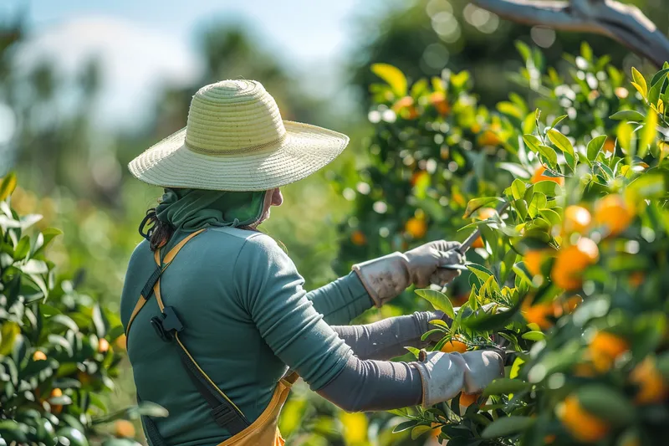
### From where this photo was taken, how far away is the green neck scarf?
around 1.8 m

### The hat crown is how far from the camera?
around 1.9 m

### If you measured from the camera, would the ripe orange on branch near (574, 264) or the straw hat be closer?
the ripe orange on branch

